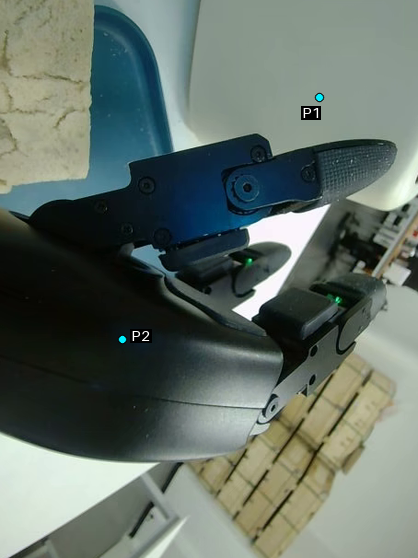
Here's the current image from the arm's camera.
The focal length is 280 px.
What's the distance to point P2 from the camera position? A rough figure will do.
5 cm
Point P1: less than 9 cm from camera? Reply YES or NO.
NO
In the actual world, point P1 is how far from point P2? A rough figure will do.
16 cm
